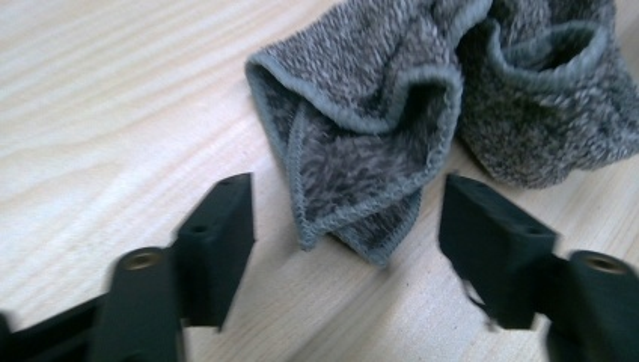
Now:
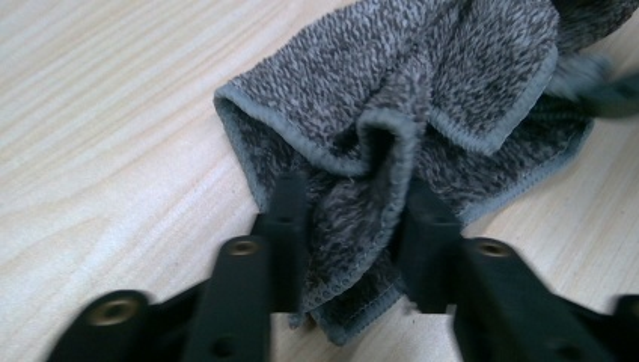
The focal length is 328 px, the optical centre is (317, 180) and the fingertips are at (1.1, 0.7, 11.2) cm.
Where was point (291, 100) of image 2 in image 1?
[322, 73]
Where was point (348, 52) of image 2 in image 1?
[371, 27]
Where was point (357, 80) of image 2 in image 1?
[374, 49]
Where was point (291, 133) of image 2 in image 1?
[320, 100]
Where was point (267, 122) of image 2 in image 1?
[299, 91]
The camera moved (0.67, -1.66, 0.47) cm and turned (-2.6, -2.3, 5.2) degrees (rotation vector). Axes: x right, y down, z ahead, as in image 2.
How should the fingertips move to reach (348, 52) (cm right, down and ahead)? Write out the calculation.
Match in image 1: (371, 27)
Lens distortion: small
With the camera's turn undone = (371, 27) rotated by (2.6, 2.3, -5.2) degrees = (371, 2)
Parallax in y = 2 − 52 = -50 px
Pixels from centre = 2 − 180 = -178 px
Depth = (focal length × move down − pixels from centre × move ahead) ÷ parallax = (328 × (-1.66) − (-178) × 0.47) ÷ (-50) = (-544.48 − (-83.66)) ÷ (-50) = -460.82 ÷ (-50) = 9.2 cm
Right of the camera = (x − centre x) × depth ÷ focal length = (348 − 317) × 9.2 ÷ 328 = 0.9 cm
Down from the camera = (y − centre y) × depth ÷ focal length = (52 − 180) × 9.2 ÷ 328 = -3.6 cm
From the fingertips = (right, down, depth) − fingertips = (0.9, -3.6, 9.2) − (1.1, 0.7, 11.2) = (-0.2, -4.3, -2.0) cm
Would closing now pinch that exact spot? no
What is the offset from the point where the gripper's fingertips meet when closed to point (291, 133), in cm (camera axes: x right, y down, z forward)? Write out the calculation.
Match in image 1: (320, 100)
Lens distortion: small
With the camera's turn undone = (320, 100) rotated by (2.6, 2.3, -5.2) degrees = (325, 83)
Parallax in y = 83 − 133 = -50 px
Pixels from centre = 83 − 180 = -97 px
Depth = (focal length × move down − pixels from centre × move ahead) ÷ parallax = (328 × (-1.66) − (-97) × 0.47) ÷ (-50) = (-544.48 − (-45.59)) ÷ (-50) = -498.89 ÷ (-50) = 10.0 cm
Right of the camera = (x − centre x) × depth ÷ focal length = (291 − 317) × 10.0 ÷ 328 = -0.8 cm
Down from the camera = (y − centre y) × depth ÷ focal length = (133 − 180) × 10.0 ÷ 328 = -1.4 cm
From the fingertips = (right, down, depth) − fingertips = (-0.8, -1.4, 10.0) − (1.1, 0.7, 11.2) = (-1.9, -2.1, -1.2) cm
Would closing now pinch that exact spot? no
